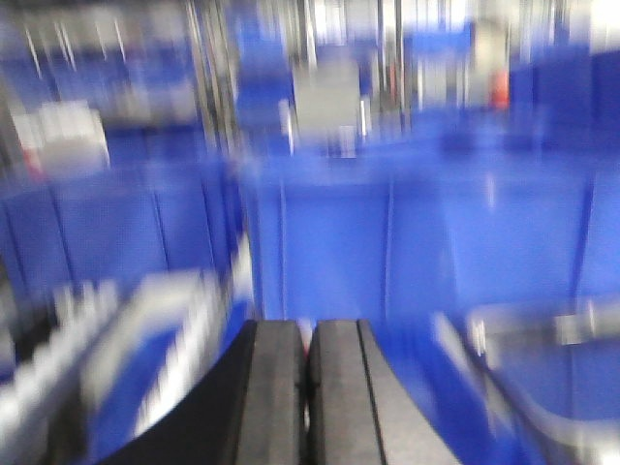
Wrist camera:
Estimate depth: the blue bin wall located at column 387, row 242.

Approximately 18.4 inches.

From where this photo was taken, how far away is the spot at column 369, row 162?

Approximately 32.7 inches.

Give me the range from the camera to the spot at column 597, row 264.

Approximately 19.3 inches.

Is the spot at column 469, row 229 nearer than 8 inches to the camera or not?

No.

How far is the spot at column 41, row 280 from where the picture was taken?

Approximately 27.1 inches.

